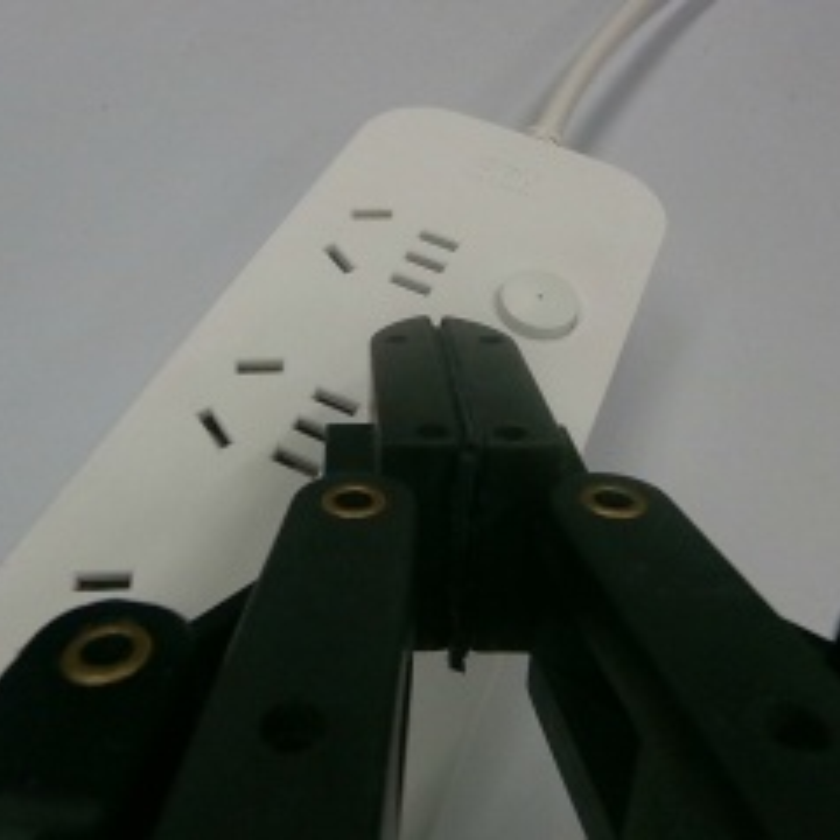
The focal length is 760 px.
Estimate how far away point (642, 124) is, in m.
0.22
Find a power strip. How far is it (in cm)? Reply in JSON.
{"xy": [463, 194], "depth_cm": 15.4}
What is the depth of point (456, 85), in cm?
22.9
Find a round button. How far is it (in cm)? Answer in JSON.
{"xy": [540, 306], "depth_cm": 13.6}
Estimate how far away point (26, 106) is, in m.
0.21
